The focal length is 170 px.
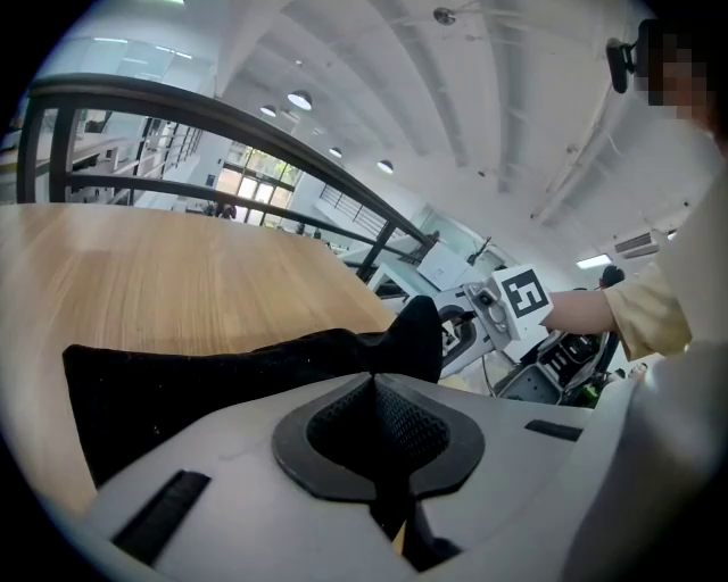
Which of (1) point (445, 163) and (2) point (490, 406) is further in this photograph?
(1) point (445, 163)

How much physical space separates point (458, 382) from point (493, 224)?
5.506 meters

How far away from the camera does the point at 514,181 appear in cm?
308.0

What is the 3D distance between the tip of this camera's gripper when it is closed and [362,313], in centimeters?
25.7

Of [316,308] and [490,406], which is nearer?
[490,406]

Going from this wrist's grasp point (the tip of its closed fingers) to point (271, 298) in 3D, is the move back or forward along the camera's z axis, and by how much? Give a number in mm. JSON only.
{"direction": "forward", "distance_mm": 139}

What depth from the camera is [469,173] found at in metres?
4.083

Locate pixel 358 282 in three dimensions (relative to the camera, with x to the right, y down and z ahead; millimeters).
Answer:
(-27, -19, 497)

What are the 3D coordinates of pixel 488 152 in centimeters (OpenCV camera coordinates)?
(279.4, -317.5, 288.4)

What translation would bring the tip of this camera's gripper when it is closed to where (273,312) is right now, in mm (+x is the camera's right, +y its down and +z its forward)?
(-145, -20, 121)

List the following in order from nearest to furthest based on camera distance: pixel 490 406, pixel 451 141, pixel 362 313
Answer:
pixel 490 406 < pixel 362 313 < pixel 451 141

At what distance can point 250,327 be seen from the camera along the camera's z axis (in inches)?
7.40

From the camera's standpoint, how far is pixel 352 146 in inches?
225.75

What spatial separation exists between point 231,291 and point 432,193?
5.976 m

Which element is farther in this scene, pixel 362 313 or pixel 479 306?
pixel 362 313

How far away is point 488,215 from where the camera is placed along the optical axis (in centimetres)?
415.7

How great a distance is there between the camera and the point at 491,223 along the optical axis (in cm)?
416.8

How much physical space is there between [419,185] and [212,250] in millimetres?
6107

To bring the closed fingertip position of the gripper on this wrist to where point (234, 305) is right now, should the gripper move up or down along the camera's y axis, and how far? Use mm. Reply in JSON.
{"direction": "up", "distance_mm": 32}

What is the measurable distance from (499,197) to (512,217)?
679 mm

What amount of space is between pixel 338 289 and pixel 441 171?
5973 mm

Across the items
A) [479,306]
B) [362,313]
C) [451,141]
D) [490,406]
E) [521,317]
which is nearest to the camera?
[490,406]

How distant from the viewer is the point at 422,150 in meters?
4.439

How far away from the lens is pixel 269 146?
35.2cm

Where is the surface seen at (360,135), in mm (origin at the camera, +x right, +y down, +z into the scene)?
(-293, -5446, 4916)

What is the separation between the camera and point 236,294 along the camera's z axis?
0.210 m

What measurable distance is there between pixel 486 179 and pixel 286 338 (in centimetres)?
595.6
